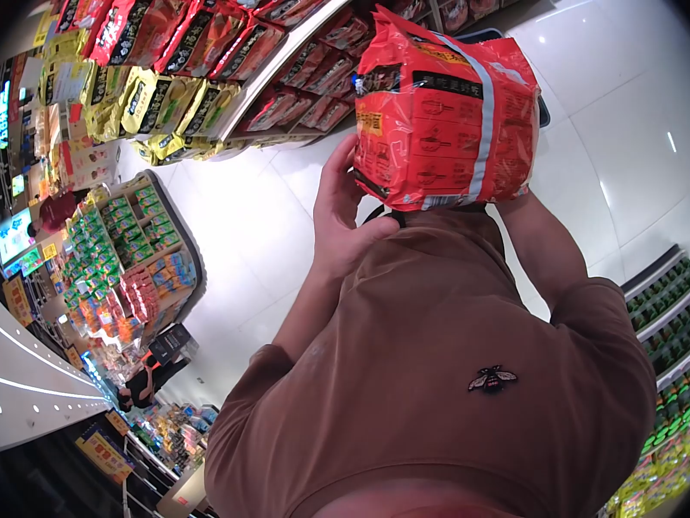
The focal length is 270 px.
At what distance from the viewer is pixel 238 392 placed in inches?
11.07

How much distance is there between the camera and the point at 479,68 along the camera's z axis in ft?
0.533

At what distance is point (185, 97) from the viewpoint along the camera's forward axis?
52.3 cm

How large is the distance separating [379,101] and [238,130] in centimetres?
76.3

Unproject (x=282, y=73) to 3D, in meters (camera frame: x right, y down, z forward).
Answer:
(-0.194, -0.569, 0.650)

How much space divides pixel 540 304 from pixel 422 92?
0.375 meters

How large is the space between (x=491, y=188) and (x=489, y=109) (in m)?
0.078

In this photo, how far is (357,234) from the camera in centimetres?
25.9

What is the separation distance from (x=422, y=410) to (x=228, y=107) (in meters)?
0.848

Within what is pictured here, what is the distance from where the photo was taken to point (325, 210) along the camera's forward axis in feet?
0.918

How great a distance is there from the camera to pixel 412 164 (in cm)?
19.1

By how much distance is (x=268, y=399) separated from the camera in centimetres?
22.2

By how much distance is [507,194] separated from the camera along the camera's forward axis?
0.776 ft

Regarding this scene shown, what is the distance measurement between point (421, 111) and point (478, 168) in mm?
76

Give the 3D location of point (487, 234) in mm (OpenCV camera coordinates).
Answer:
(254, -46, 425)

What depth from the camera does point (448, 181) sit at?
201 mm

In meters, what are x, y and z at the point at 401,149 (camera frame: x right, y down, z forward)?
(0.043, -0.086, 0.191)
